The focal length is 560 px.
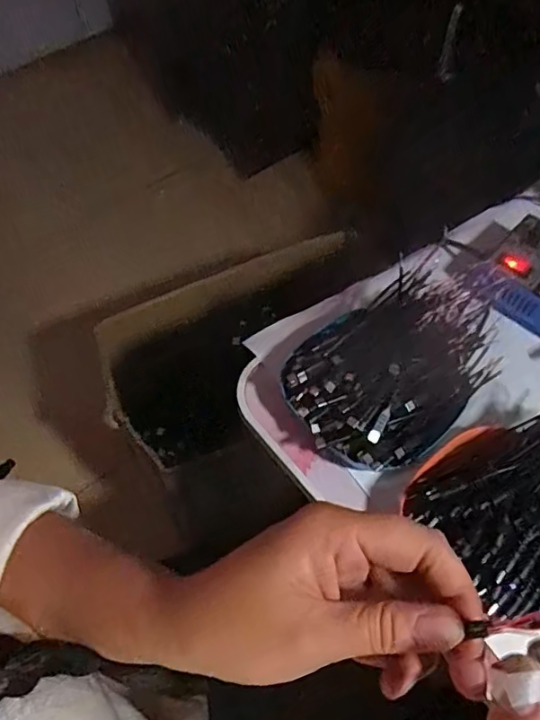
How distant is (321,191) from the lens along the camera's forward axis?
128.9 cm

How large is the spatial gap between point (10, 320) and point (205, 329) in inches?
27.37

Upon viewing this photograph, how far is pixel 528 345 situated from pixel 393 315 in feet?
0.516

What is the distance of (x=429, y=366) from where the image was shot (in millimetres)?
449

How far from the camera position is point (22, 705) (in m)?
0.217

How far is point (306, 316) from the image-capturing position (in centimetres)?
54.2

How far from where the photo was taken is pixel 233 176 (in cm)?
122.5

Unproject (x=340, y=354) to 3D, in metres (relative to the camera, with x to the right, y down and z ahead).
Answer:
(0.054, -0.001, 0.443)

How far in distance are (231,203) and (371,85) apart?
369 millimetres

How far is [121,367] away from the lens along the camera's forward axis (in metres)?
0.855

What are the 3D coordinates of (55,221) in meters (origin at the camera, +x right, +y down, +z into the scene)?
(-0.453, -0.278, 1.224)

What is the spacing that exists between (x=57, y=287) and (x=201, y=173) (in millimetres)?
430

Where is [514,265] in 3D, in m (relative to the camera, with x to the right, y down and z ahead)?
(0.220, -0.080, 0.530)

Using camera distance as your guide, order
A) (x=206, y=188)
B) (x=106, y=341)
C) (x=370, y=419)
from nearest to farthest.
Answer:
(x=370, y=419)
(x=106, y=341)
(x=206, y=188)

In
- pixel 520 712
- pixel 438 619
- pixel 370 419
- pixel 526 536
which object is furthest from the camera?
pixel 370 419

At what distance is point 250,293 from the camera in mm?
872

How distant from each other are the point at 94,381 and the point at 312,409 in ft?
3.200

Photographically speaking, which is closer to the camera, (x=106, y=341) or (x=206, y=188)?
(x=106, y=341)

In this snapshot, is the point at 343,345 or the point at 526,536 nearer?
the point at 526,536

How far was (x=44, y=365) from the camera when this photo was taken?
132.6 centimetres

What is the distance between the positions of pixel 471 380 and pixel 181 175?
93.1 cm

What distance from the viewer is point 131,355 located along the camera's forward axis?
0.854 m
